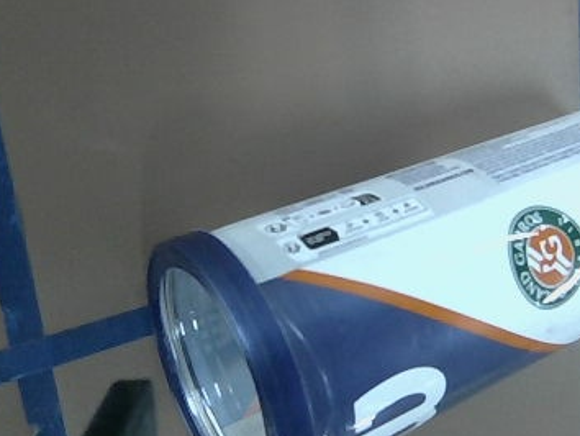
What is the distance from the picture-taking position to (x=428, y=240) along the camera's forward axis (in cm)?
20.4

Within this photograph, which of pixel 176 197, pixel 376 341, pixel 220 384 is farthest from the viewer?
pixel 176 197

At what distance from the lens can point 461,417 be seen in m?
0.317

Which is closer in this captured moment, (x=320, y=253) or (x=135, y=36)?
(x=320, y=253)

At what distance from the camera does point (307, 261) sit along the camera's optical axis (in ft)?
0.628

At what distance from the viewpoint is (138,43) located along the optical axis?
0.736 ft

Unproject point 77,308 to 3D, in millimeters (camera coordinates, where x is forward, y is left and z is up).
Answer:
(229, 62, -27)

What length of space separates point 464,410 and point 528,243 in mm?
125

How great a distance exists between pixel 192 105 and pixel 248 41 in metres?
0.027

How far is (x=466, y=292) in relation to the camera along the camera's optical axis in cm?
20.3

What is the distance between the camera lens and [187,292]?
0.217 m

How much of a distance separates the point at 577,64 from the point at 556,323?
0.142 meters

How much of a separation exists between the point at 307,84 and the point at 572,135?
0.090 metres

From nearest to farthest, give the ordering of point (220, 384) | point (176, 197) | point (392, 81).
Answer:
point (220, 384) < point (176, 197) < point (392, 81)

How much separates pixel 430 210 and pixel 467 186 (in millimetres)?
18

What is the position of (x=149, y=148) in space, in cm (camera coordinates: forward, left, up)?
(23.1, 4.2, 2.1)

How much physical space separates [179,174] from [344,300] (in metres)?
0.076

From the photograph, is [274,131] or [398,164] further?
[398,164]

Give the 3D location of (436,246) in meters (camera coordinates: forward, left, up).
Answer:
(0.204, -0.039, -0.008)

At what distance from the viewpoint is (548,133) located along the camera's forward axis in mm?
253

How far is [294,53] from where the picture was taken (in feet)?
0.820

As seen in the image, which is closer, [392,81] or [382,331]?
[382,331]

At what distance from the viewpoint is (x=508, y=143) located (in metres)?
0.248
